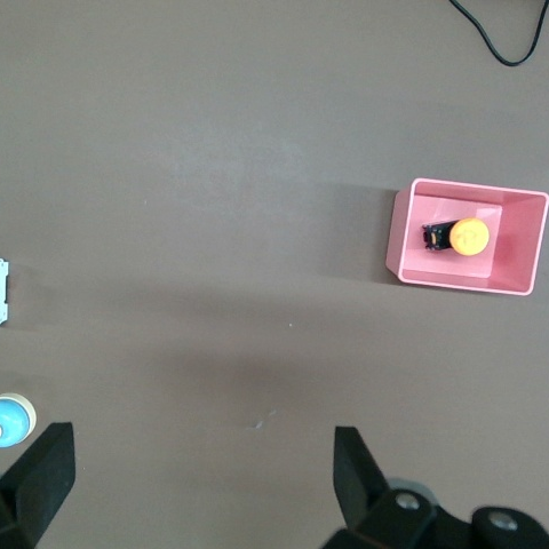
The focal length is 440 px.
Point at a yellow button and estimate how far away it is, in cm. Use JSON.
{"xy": [469, 233], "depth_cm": 44.8}
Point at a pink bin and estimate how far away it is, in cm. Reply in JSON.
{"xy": [512, 212], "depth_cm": 50.3}
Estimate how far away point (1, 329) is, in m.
0.552
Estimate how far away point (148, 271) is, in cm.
54.1
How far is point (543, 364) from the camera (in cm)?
54.6
